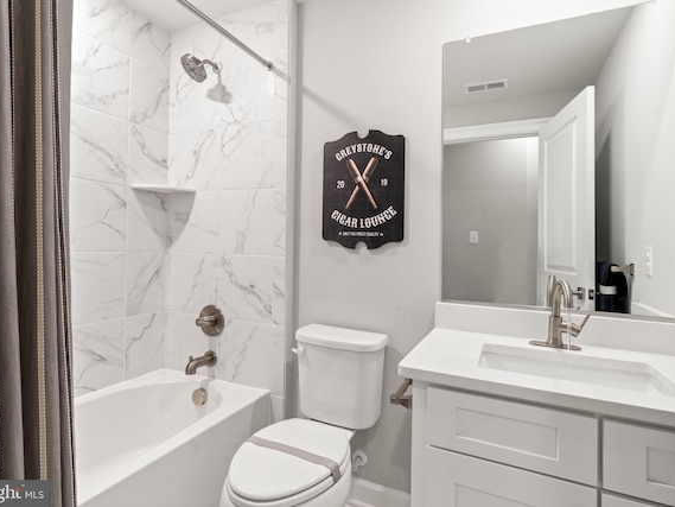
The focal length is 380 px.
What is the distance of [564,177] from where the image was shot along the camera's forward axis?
1.41 m

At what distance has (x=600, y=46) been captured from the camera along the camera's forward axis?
4.43ft

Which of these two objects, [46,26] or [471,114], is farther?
[471,114]

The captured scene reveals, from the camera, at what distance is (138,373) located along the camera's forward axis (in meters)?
2.07

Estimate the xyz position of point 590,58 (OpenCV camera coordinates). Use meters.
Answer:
(0.93, -0.71, 1.37)

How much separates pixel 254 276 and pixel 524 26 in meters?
1.60

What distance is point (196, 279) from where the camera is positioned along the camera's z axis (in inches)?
83.7

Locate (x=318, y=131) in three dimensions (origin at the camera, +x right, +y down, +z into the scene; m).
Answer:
(-0.09, -0.60, 1.86)

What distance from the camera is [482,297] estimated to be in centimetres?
153

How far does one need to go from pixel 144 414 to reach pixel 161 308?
56cm

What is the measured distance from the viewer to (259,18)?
6.36 ft

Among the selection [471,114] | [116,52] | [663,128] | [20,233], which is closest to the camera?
[20,233]

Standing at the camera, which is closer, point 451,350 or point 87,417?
point 451,350

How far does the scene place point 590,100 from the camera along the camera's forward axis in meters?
1.35

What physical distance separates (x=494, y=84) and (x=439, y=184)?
1.48 ft

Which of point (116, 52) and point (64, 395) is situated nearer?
point (64, 395)

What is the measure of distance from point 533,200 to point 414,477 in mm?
1075

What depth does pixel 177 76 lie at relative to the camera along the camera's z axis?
86.3 inches

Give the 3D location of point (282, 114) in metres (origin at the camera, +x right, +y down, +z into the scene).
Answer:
(-0.26, -0.68, 1.85)

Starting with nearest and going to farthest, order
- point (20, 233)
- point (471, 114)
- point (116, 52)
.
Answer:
point (20, 233) → point (471, 114) → point (116, 52)

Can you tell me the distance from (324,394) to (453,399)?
75cm

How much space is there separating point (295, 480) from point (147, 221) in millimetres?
1558

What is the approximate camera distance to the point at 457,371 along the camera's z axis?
1036 mm
